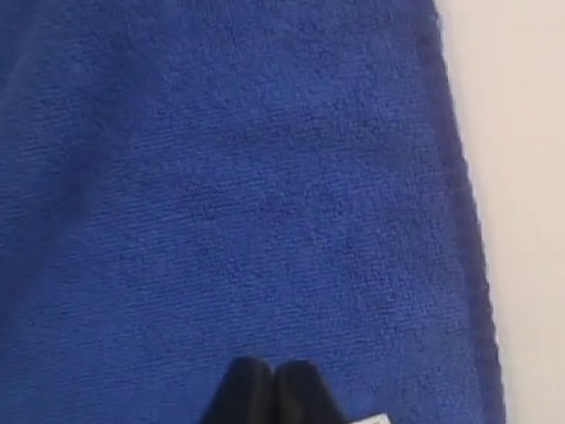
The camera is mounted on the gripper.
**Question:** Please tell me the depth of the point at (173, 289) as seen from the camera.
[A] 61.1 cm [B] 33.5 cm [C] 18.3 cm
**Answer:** [C]

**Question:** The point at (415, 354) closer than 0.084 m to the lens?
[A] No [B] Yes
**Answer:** [A]

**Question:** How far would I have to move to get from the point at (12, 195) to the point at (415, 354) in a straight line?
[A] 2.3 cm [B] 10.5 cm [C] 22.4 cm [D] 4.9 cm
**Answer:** [B]

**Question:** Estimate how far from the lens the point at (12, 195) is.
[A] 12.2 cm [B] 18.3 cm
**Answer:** [B]

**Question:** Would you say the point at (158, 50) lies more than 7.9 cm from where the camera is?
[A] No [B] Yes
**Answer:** [B]

